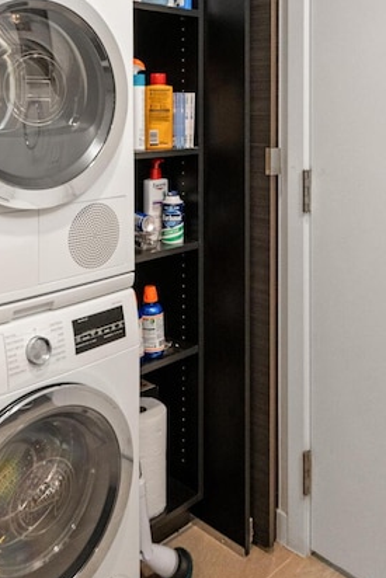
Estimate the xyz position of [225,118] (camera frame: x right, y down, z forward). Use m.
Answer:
(0.10, -0.50, 1.95)

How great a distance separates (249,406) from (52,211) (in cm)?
94

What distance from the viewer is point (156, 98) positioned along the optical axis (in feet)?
6.10

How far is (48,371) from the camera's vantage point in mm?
1534

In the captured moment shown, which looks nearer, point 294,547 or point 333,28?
point 333,28

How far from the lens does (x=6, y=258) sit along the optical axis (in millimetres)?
1432

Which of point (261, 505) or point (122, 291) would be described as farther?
point (261, 505)

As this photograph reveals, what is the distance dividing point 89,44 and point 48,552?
113 cm

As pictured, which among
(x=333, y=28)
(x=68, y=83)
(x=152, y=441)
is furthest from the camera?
(x=152, y=441)

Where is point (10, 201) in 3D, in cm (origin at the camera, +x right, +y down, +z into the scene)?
(-38, -18, 138)

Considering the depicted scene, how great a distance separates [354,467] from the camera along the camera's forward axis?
79.0 inches

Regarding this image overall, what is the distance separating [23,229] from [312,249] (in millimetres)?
863

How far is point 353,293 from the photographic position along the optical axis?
1.89 m

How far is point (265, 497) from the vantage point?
2.19 m

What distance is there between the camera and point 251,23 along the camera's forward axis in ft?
6.12

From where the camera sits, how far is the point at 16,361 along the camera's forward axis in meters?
1.47

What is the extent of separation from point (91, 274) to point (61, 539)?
59 centimetres

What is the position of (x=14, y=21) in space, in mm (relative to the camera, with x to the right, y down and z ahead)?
(-374, -555, 1328)

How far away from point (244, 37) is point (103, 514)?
4.21ft

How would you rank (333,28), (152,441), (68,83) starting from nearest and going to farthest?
(68,83) < (333,28) < (152,441)

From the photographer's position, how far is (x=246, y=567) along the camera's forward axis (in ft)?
7.08

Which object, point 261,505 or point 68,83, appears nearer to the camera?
point 68,83

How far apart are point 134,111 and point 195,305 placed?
0.67m
